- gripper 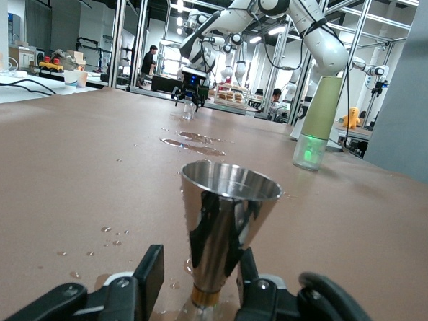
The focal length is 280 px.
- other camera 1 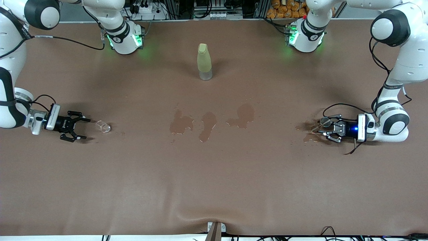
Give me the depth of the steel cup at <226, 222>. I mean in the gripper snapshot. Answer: approx. 11.3 centimeters
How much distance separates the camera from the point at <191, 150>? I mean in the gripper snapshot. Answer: approx. 66.2 centimeters
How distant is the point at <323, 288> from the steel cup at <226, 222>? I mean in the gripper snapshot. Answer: approx. 4.4 centimeters
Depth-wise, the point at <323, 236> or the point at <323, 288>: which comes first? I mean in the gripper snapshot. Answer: the point at <323, 288>
